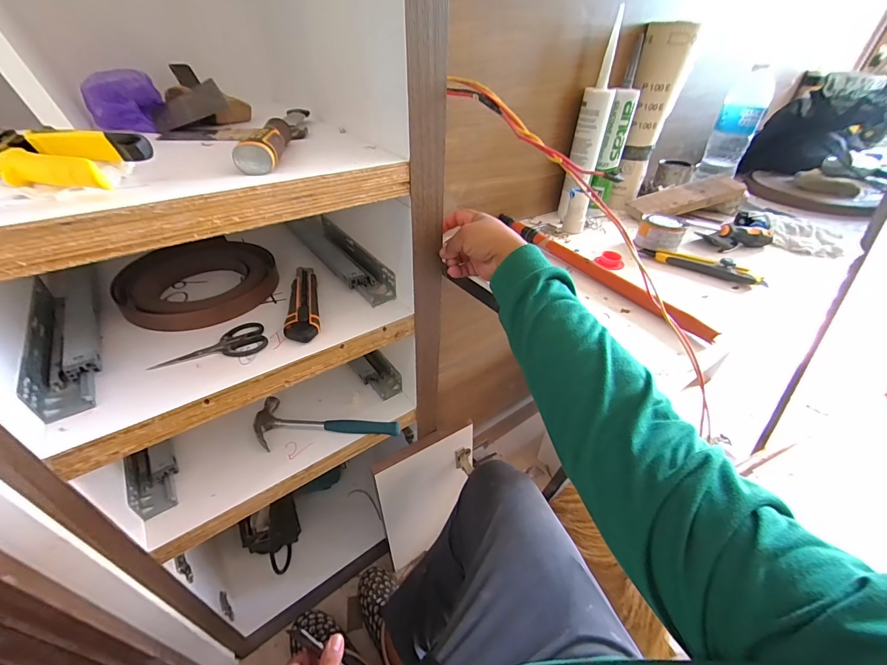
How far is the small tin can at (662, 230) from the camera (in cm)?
64.5
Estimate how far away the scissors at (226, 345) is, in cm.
49.3
